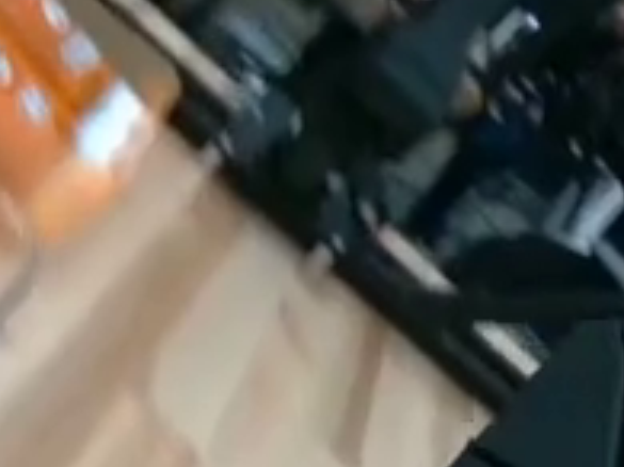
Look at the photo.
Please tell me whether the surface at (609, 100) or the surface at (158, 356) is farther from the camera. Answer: the surface at (609, 100)
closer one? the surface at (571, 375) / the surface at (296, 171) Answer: the surface at (571, 375)
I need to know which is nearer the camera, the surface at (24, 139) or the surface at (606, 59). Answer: the surface at (24, 139)
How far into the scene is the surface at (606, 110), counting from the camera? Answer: 120.5 in
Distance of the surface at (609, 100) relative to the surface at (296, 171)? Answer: 96.5 in
